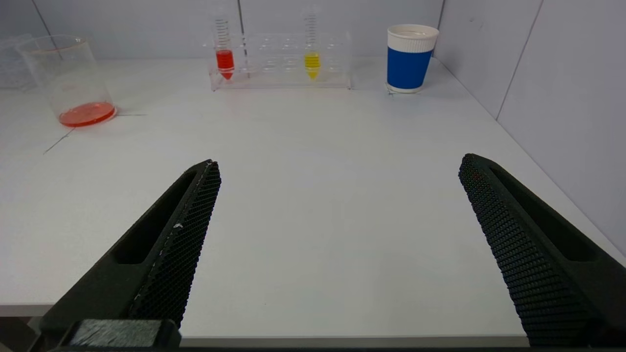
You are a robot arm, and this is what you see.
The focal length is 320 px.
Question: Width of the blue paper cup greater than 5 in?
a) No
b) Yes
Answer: a

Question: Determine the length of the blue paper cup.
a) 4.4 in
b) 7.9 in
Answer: a

